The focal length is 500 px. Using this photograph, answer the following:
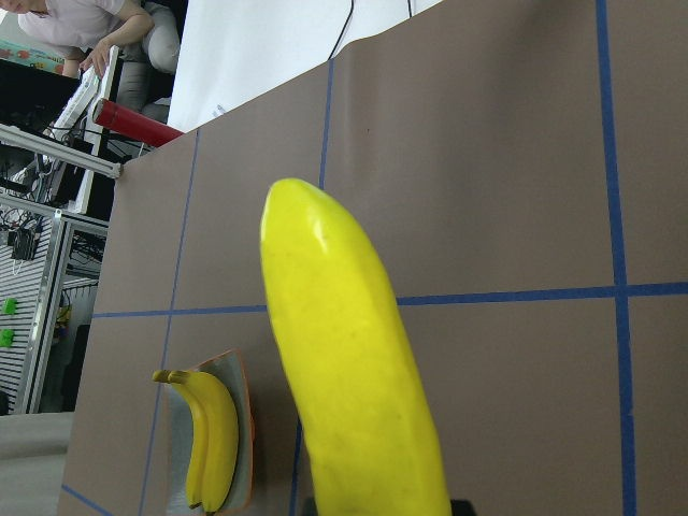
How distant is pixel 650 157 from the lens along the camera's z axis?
446 millimetres

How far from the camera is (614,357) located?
0.433 metres

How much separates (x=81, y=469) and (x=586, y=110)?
121.4 cm

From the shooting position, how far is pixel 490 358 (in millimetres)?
510

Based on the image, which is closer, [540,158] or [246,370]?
[540,158]

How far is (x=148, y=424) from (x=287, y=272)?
0.942 metres

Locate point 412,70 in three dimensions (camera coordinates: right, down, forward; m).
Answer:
(0.092, -0.252, 0.672)

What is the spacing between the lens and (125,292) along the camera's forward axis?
1.147 metres

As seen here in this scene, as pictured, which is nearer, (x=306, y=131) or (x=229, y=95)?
(x=306, y=131)

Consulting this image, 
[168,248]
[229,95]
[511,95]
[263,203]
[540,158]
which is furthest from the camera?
[229,95]

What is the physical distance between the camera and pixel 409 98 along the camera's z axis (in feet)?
2.185

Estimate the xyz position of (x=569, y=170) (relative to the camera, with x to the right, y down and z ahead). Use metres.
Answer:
(0.225, -0.086, 0.495)

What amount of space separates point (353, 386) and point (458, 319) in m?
0.437

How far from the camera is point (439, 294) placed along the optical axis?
0.569m

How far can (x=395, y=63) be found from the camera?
2.289 feet

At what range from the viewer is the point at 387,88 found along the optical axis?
27.46 inches

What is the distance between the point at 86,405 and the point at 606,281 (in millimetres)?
1156

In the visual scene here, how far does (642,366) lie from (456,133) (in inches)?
12.76

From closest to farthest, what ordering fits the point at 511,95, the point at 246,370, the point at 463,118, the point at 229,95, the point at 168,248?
the point at 511,95
the point at 463,118
the point at 246,370
the point at 168,248
the point at 229,95

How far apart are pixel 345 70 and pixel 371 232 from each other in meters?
0.281

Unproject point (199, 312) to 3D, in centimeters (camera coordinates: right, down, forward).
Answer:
(-26.6, 10.3, 91.3)

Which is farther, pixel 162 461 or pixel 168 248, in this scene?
pixel 168 248

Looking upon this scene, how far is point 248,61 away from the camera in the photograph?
1201 millimetres
